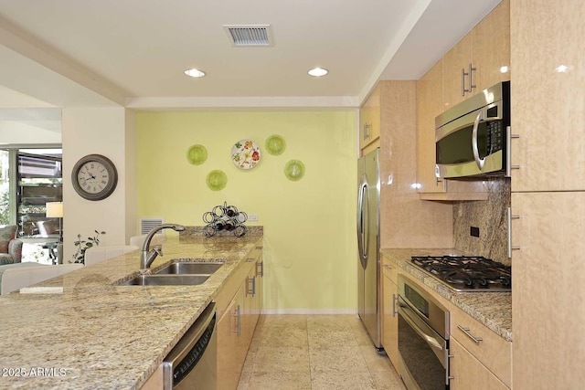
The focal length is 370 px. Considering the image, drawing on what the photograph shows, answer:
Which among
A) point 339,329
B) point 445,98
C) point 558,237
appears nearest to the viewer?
point 558,237

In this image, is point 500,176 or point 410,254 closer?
point 500,176

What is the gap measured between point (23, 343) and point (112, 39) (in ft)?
7.19

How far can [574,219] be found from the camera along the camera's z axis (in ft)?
3.19

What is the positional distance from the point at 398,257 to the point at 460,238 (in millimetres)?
633

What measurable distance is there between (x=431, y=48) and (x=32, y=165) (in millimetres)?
5612

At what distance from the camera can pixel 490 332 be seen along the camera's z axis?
1.41 metres

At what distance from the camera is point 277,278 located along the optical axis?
4.31 metres

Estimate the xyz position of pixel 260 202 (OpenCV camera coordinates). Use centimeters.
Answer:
(-37, 8, 430)

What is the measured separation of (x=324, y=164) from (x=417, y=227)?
4.93 feet

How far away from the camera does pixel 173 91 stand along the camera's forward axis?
3.83 meters

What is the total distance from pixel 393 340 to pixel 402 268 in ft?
2.08

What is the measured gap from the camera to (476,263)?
2.34 m

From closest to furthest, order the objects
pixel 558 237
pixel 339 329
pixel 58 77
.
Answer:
1. pixel 558 237
2. pixel 58 77
3. pixel 339 329

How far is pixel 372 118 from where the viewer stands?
11.3ft

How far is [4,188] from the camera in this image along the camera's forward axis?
538cm

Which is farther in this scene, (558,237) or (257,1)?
(257,1)

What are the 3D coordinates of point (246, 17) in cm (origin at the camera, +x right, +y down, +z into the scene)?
(-28, -108, 227)

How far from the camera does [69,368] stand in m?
0.91

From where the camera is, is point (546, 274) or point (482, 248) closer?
point (546, 274)

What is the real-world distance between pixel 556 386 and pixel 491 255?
1.59 metres

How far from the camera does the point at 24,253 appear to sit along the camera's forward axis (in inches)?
211

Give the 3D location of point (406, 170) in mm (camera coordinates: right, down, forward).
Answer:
(939, -204, 3088)
